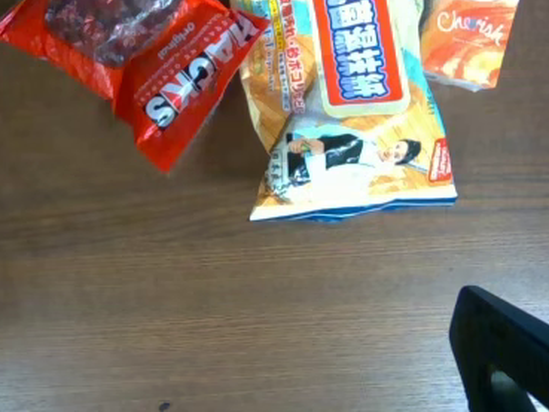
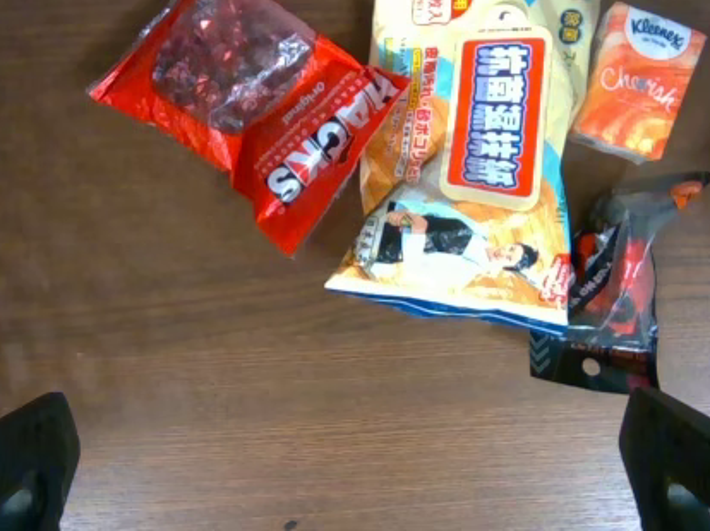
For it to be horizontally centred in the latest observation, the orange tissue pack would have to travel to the left.
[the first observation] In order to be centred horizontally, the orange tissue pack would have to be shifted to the left.
